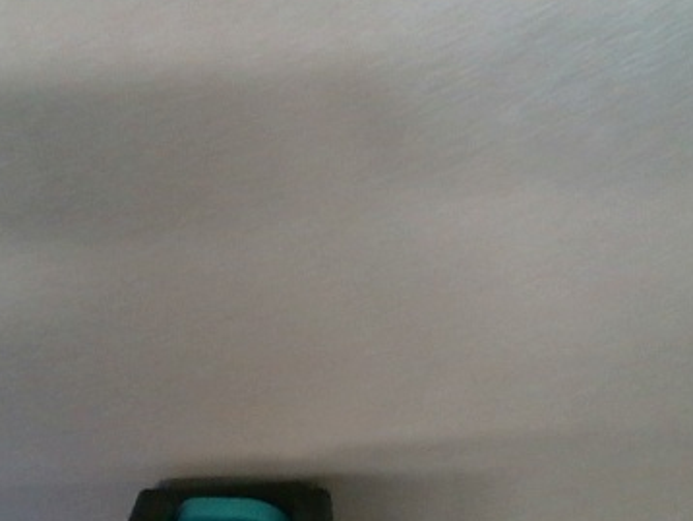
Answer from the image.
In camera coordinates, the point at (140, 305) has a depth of 14.6 cm.
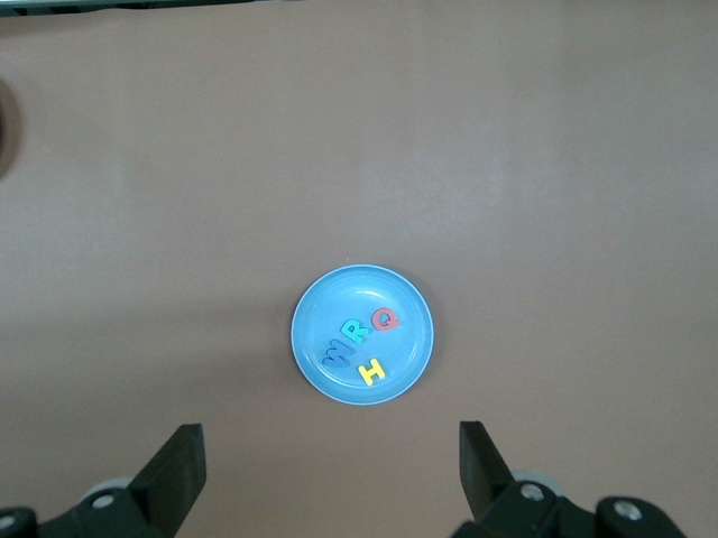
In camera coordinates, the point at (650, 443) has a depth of 62.9 cm.
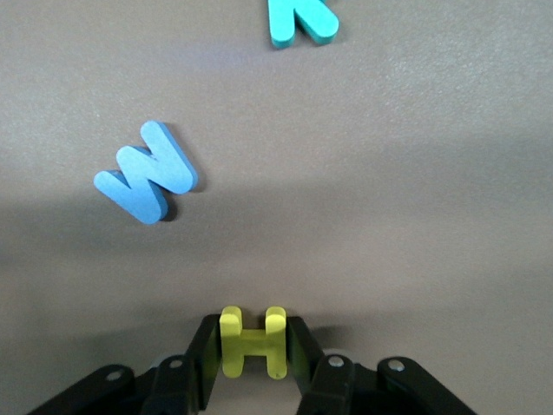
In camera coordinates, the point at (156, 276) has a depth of 15.4 cm.
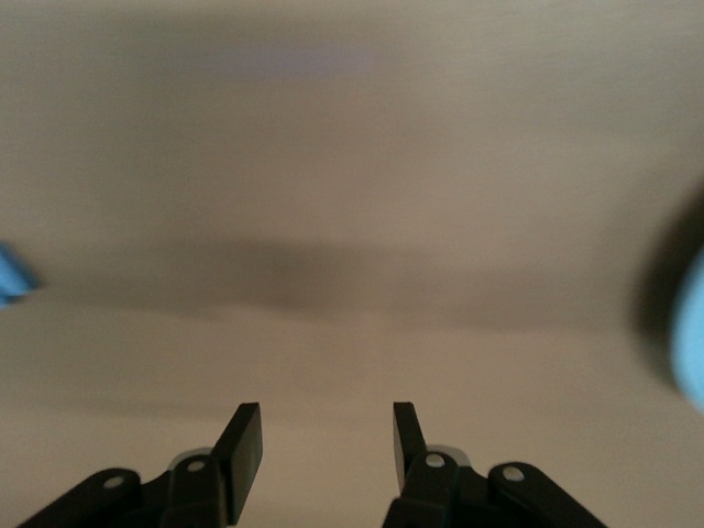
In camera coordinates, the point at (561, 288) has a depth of 22.9 cm.
